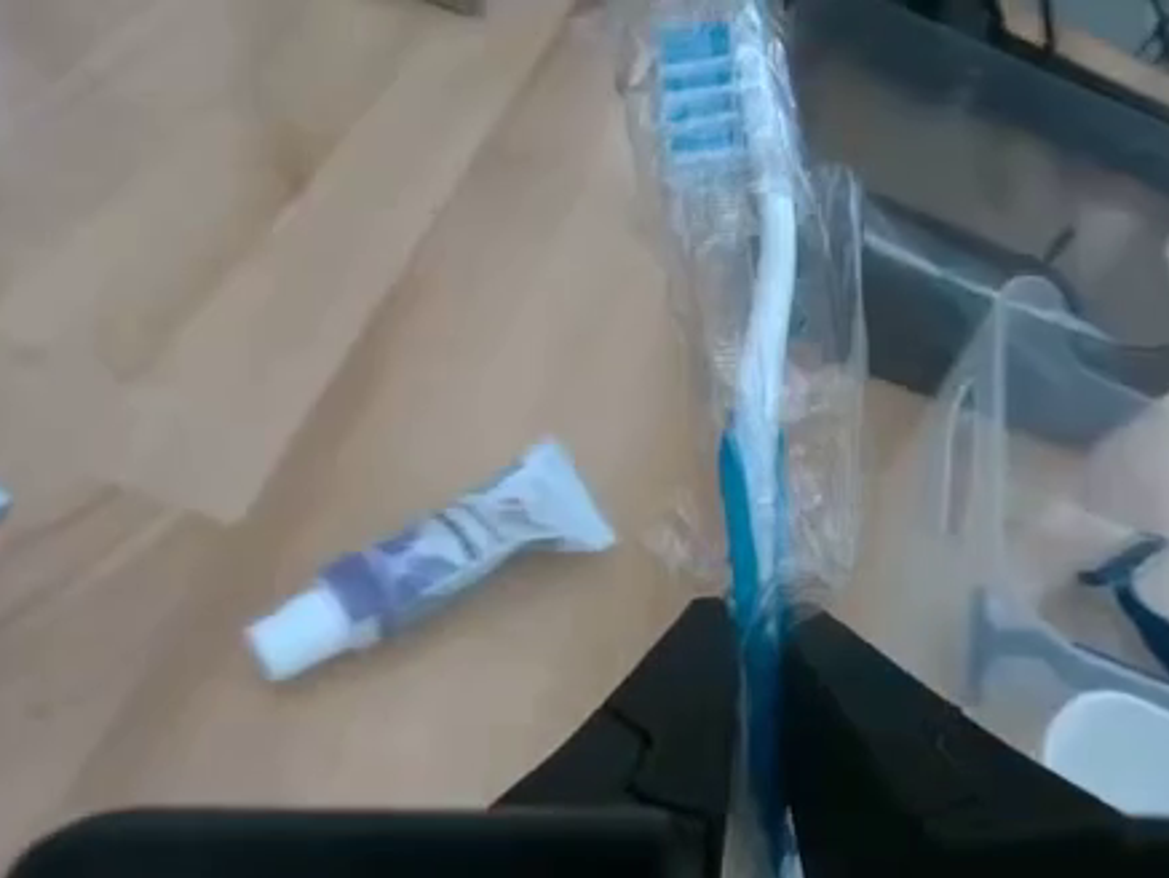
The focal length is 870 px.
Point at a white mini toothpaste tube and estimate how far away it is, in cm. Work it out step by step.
Location: (528, 509)
Opposite edges: (254, 655), (584, 489)
Size in pixels = √((584 - 254)² + (655 - 489)²) = 369 px
Real size ≈ 9.8 cm
Distance = focal length × real size / size in pixels = 870 × 9.8 / 369 = 23.1 cm
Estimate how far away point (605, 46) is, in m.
0.430
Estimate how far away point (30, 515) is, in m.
0.219
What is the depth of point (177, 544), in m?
0.226
